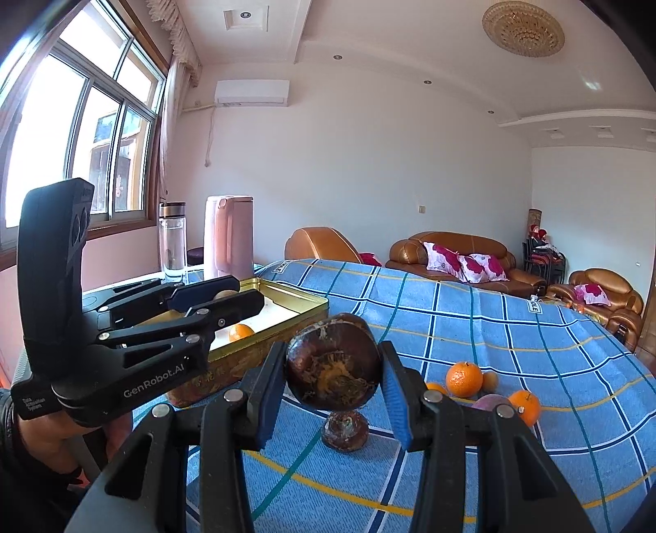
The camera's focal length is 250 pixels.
**Estimate how far from the lens point column 355, row 86 is. Measure in meters. Reply in plain English.**
It's 2.28 m away.

**Estimate how far from the lens point column 226, row 345 is. Measure in meters. Reply in plain English.**
It's 0.25 m away.

**Estimate how far from the lens point column 333, row 245 is. Measure in meters. Reply in plain English.**
It's 1.56 m away.

**Estimate how far from the lens point column 409, row 208 is. Measure in meters. Reply in plain English.**
It's 2.85 m away.

